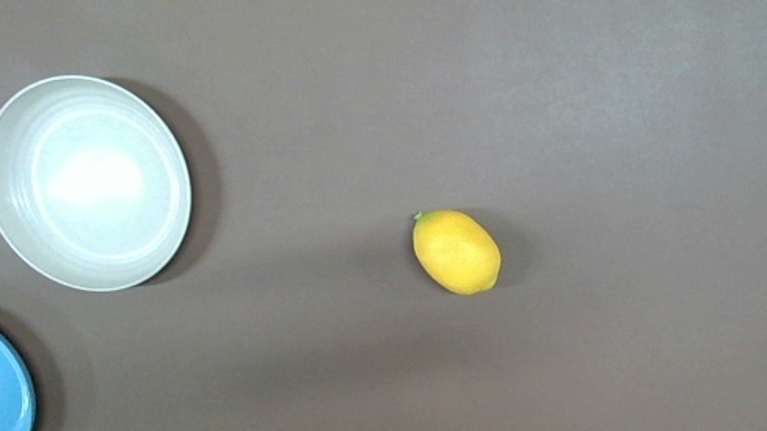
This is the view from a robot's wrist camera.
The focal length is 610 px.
Find the true width of the lemon. Close to 7.6 centimeters.
The lemon — depth? That's 52.3 centimeters.
